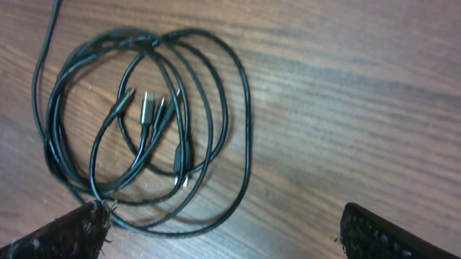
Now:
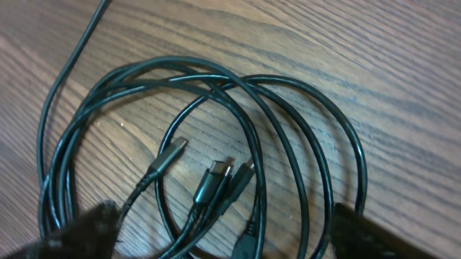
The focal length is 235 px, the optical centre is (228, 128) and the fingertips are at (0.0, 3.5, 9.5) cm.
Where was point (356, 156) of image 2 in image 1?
[240, 72]
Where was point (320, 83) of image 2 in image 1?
[217, 29]
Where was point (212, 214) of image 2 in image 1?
[156, 132]
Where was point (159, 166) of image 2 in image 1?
[117, 107]
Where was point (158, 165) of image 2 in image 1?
[116, 107]
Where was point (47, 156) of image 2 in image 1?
[43, 121]
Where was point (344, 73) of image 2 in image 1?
[233, 18]
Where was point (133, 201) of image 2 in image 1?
[104, 132]
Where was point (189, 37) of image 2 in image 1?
[123, 15]
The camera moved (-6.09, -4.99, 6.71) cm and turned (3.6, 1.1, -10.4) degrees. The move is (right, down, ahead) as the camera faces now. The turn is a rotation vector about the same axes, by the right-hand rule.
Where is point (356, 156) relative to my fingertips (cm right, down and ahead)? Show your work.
In image 1: (240, 72)
Lens distortion: small
Without the rotation = (240, 72) rotated by (-3.6, -1.1, 10.4) degrees = (244, 90)
Parallax in x = 244 − 356 = -112 px
Pixels from centre = 244 − 228 = 16 px
Depth = (focal length × move right − pixels from centre × move ahead) / parallax = (235 × (-6.09) − 16 × 6.71) / (-112) = (-1431.15 − 107.36) / (-112) = -1538.51 / (-112) = 13.7 cm
Right of the camera = (x − centre x) × depth / focal length = (356 − 228) × 13.7 / 235 = 7.5 cm
Down from the camera = (y − centre y) × depth / focal length = (156 − 128) × 13.7 / 235 = 1.6 cm
Offset = (right, down, depth) − fingertips = (7.5, 1.6, 13.7) − (0.0, 3.5, 9.5) = (7.5, -1.9, 4.2) cm
Between the fingers? no
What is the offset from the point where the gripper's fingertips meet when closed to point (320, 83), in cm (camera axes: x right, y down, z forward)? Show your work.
In image 1: (217, 29)
Lens distortion: small
Without the rotation = (217, 29) rotated by (-3.6, -1.1, 10.4) degrees = (229, 45)
Parallax in x = 229 − 320 = -91 px
Pixels from centre = 229 − 228 = 1 px
Depth = (focal length × move right − pixels from centre × move ahead) / parallax = (235 × (-6.09) − 1 × 6.71) / (-91) = (-1431.15 − 6.71) / (-91) = -1437.86 / (-91) = 15.8 cm
Right of the camera = (x − centre x) × depth / focal length = (320 − 228) × 15.8 / 235 = 6.2 cm
Down from the camera = (y − centre y) × depth / focal length = (83 − 128) × 15.8 / 235 = -3.0 cm
Offset = (right, down, depth) − fingertips = (6.2, -3.0, 15.8) − (0.0, 3.5, 9.5) = (6.2, -6.5, 6.3) cm
Between the fingers? no
